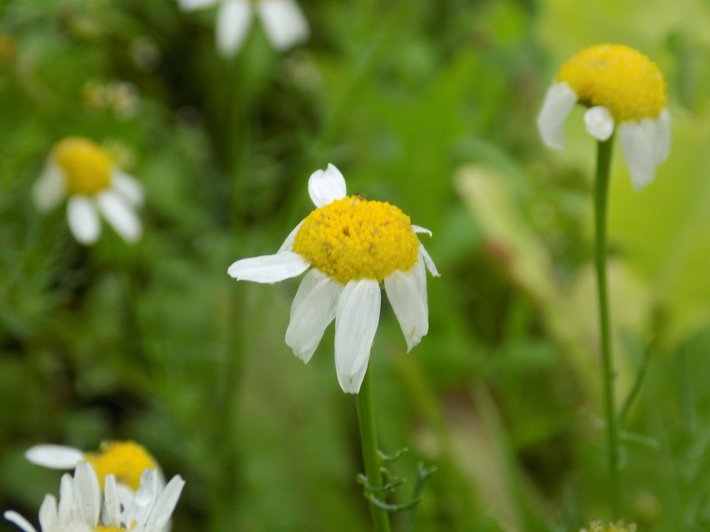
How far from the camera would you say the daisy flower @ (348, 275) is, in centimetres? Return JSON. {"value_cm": 8.7}
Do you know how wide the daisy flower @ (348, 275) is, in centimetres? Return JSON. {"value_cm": 1.7}
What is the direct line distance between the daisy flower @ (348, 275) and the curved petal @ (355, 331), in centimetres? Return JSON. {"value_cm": 0.5}
